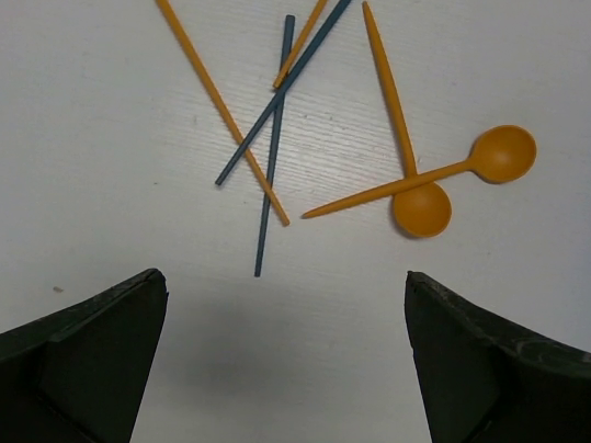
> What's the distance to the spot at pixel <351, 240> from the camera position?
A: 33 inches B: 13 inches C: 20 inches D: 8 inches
B
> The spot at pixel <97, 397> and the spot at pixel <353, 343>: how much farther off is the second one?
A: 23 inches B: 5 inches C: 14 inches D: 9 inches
D
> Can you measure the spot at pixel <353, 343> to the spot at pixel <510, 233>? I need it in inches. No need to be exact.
6 inches
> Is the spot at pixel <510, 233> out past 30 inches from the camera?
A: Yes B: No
B
